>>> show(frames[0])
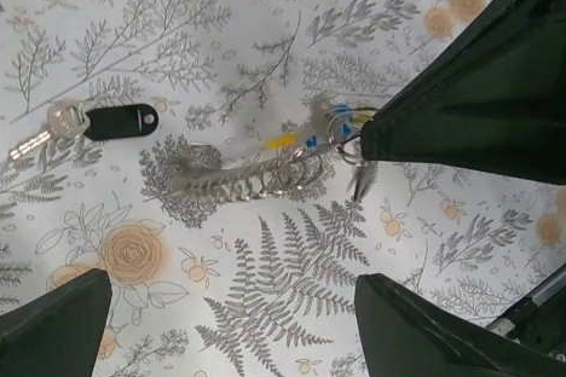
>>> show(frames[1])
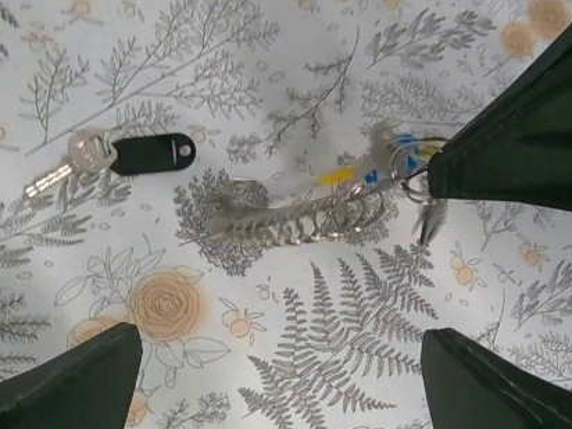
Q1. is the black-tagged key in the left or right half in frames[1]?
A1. left

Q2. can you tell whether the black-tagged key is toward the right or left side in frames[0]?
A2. left

